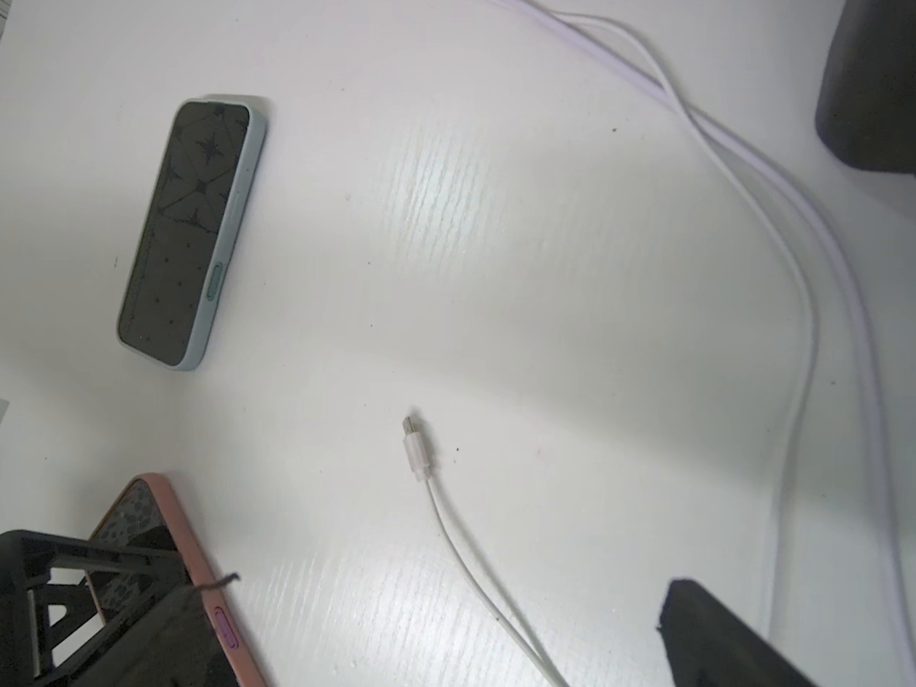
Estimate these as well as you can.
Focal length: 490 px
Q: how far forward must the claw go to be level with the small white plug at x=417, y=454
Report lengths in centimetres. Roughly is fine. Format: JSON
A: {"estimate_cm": 11}
